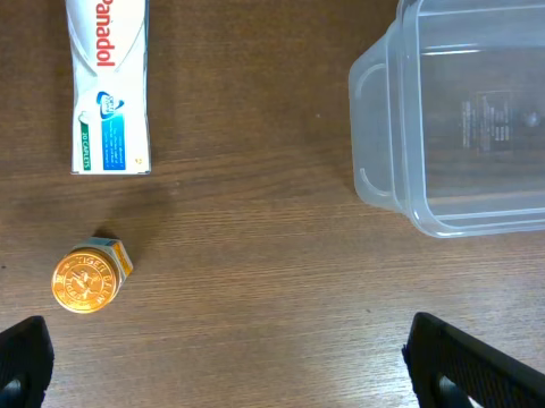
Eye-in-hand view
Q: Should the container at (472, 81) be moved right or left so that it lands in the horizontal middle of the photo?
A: Left
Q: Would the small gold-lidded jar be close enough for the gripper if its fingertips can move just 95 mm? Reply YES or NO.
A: NO
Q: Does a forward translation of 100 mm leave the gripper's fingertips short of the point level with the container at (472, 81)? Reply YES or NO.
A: YES
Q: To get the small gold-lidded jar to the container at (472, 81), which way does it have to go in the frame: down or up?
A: Up
